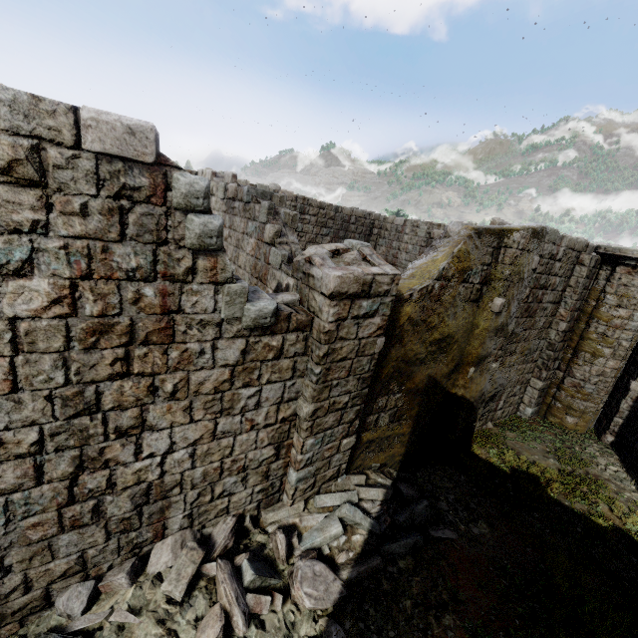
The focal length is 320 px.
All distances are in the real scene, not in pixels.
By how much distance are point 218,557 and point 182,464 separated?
1557 mm

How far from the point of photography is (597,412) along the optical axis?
1099 cm

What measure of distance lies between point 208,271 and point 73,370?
1.80m

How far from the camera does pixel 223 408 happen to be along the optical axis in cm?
465

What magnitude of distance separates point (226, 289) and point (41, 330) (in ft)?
6.17

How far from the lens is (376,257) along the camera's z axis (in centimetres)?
543

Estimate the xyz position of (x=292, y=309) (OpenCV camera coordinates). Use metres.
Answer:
(-0.40, -0.14, 4.88)

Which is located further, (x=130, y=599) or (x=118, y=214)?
(x=130, y=599)

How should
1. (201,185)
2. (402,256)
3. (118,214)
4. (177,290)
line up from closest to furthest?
(118,214) < (201,185) < (177,290) < (402,256)

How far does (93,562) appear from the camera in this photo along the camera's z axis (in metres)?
4.43

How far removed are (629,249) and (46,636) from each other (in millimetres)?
14836

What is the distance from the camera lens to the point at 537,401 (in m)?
11.4

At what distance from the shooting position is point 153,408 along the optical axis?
13.4 feet

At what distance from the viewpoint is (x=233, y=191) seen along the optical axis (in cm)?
869

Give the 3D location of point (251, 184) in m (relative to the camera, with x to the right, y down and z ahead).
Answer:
(-2.77, -5.53, 13.15)

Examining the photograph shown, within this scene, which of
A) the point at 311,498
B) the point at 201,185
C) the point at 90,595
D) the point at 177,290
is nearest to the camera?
the point at 201,185

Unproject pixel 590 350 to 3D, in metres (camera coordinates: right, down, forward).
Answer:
(8.89, 1.03, 10.44)

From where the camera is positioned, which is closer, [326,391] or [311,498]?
[326,391]

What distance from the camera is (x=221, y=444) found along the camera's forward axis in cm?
487

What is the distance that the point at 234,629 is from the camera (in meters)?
4.23

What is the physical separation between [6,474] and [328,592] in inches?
180

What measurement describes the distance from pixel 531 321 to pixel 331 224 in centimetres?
986

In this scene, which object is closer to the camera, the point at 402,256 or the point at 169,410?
the point at 169,410
